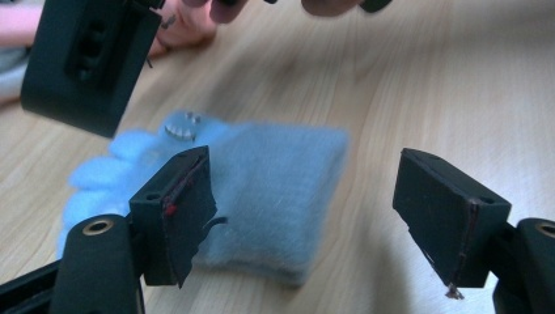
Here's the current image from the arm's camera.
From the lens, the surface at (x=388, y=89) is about 0.164 meters away.
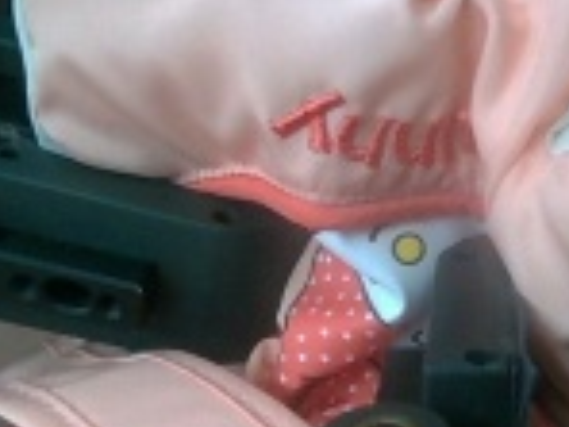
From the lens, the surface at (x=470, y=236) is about 0.107 meters away.
